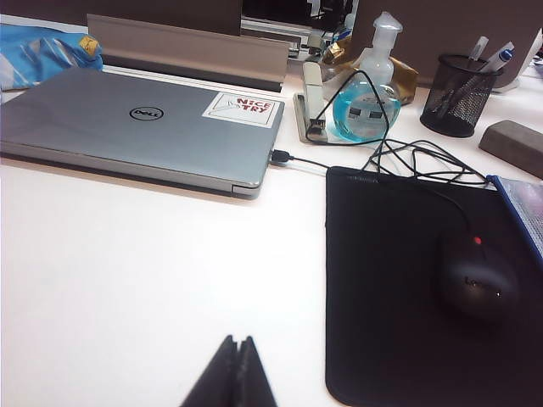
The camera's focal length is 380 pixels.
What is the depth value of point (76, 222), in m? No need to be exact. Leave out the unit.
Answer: 0.34
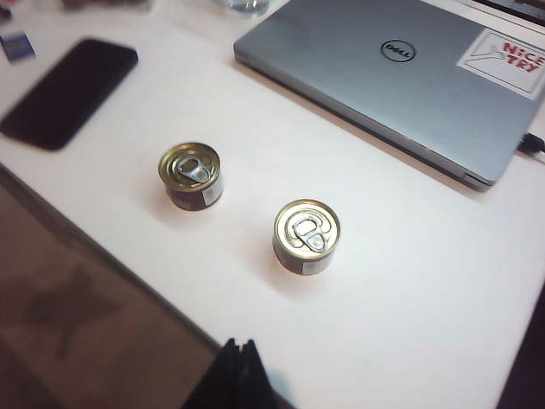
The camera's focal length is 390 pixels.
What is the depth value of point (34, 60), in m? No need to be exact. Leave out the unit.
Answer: 0.48
